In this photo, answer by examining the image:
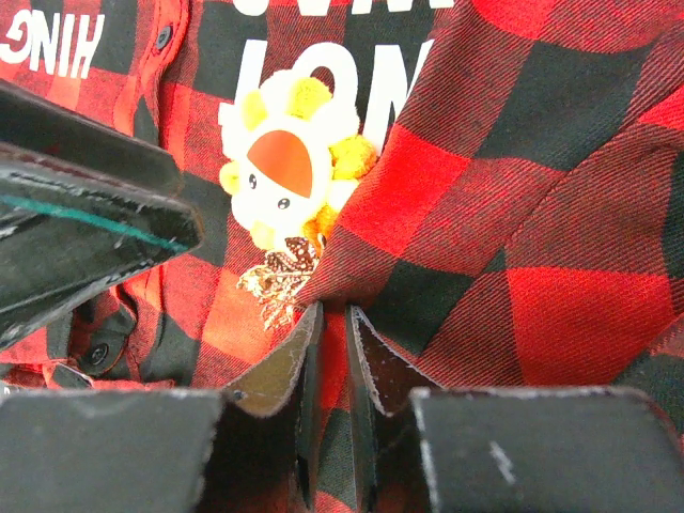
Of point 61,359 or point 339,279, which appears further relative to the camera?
point 61,359

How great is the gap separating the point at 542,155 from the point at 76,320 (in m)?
0.241

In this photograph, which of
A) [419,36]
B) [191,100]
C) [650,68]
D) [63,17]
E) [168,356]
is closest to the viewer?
[650,68]

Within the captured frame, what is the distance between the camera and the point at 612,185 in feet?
0.336

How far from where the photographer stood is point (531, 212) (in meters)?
0.112

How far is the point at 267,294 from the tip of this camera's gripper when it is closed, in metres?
0.025

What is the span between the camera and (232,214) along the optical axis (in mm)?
180

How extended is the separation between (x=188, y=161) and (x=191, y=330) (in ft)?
0.264

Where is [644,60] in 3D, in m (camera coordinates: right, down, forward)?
(0.072, -0.047, 0.098)

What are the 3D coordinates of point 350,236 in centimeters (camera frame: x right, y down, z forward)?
(0.3, -0.7, 13.0)

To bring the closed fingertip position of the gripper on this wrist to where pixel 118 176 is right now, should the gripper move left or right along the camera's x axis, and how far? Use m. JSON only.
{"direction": "left", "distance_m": 0.064}

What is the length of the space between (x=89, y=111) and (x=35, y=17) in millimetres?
93

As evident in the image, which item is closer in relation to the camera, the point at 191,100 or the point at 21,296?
the point at 21,296

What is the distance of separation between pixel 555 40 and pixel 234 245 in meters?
0.138

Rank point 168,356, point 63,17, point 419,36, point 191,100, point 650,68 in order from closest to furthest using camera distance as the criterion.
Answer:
1. point 650,68
2. point 419,36
3. point 191,100
4. point 168,356
5. point 63,17

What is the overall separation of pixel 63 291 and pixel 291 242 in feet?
0.238

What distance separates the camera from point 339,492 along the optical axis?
156 mm

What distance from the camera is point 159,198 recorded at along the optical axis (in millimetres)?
104

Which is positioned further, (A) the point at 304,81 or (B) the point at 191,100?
(B) the point at 191,100

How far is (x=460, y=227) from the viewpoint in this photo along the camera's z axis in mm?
118

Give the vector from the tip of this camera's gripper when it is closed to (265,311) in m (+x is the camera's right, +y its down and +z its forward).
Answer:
(-0.026, 0.000, 0.009)

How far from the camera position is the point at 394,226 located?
4.99 inches

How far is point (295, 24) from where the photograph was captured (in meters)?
0.157

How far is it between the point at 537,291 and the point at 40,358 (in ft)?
0.803

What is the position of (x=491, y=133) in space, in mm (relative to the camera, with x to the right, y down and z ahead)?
(44, -36, 121)

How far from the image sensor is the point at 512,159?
113mm

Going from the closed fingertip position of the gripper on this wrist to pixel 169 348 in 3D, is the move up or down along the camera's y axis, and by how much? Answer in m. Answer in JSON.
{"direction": "down", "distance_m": 0.025}
